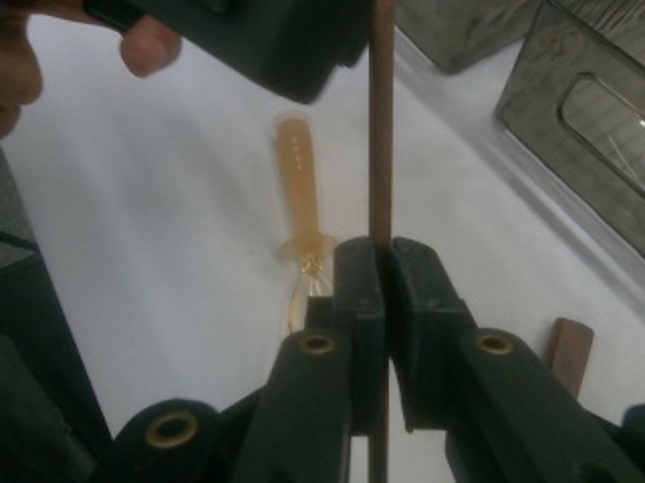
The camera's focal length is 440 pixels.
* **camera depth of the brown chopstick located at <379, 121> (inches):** 3.5
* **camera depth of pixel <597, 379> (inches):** 7.3
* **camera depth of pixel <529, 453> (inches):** 1.8
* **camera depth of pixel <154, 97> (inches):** 10.2
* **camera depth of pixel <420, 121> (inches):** 9.7
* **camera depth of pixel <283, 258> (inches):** 8.5
